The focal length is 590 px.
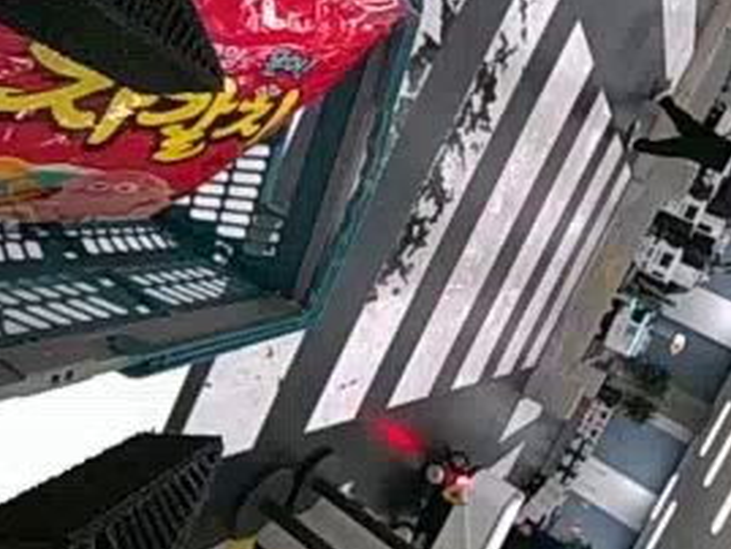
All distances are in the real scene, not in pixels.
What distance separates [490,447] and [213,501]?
449.2cm

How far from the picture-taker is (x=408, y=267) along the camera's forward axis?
2.609m

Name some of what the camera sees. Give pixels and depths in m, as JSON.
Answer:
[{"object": "crate", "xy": [360, 186], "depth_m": 0.329}, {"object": "red snack bag", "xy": [275, 14], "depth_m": 0.241}]

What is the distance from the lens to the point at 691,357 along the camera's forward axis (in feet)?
41.576

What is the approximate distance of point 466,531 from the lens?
3.933 m

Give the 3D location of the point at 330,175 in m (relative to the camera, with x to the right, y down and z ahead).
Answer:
(-0.019, -0.057, 0.343)

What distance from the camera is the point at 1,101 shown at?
0.219m

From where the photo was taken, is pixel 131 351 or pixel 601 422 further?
pixel 601 422

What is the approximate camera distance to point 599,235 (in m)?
5.789

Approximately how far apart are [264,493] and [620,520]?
13.289 meters

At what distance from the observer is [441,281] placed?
298.1 cm

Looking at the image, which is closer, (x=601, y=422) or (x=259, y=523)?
(x=259, y=523)

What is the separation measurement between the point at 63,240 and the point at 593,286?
6.762 metres

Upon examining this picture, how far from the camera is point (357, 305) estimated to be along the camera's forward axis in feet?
7.851

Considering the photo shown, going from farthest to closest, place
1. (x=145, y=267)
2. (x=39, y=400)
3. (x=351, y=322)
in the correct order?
(x=351, y=322) > (x=39, y=400) > (x=145, y=267)

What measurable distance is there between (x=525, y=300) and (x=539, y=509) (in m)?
7.529

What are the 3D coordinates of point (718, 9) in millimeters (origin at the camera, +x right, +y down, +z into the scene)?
(3464, -2619, 5317)

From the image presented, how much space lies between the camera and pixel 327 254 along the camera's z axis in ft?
1.141
